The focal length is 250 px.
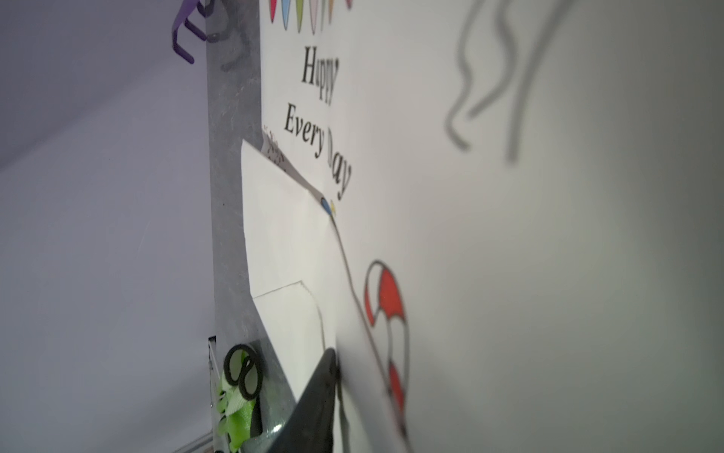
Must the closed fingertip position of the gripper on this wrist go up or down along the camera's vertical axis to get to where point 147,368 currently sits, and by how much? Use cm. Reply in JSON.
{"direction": "down", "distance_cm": 21.3}

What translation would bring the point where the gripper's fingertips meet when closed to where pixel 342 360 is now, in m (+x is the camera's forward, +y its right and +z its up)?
(0.013, -0.010, -0.005)

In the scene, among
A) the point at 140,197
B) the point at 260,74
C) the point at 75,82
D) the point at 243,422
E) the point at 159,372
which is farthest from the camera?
the point at 159,372

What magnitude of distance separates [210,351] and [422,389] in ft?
1.995

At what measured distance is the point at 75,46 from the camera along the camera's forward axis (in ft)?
0.969

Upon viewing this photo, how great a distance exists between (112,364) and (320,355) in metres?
0.548

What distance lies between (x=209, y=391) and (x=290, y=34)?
72.2 centimetres

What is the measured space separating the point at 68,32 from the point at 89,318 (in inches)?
14.68

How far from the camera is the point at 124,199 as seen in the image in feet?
1.200

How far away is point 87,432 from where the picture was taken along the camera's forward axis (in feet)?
1.512

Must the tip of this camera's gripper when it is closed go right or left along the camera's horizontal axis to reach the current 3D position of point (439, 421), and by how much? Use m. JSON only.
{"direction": "right", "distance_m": 0.023}

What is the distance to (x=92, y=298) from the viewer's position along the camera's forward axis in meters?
0.392

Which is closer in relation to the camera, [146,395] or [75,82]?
[75,82]

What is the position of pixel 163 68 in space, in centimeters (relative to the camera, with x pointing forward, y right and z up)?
(34.2, -27.2, 19.0)

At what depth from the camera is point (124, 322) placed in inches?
16.93

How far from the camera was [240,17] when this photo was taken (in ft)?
0.699

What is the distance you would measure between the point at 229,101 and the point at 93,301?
1.266 feet

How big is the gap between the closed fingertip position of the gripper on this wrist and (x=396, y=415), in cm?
1.8

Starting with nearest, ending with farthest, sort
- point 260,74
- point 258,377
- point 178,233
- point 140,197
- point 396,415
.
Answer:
1. point 396,415
2. point 260,74
3. point 258,377
4. point 140,197
5. point 178,233

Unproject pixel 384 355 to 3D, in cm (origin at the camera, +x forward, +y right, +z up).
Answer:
(9.3, 0.7, -4.6)

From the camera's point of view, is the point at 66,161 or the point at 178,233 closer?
the point at 66,161

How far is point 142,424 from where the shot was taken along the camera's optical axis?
0.521m

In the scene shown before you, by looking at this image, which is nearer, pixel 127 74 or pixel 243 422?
pixel 243 422

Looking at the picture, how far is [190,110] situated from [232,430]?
0.404m

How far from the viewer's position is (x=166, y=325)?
473 millimetres

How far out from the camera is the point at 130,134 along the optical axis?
34.7cm

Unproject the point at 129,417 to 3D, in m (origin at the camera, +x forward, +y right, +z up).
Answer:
(0.500, -0.462, -0.362)
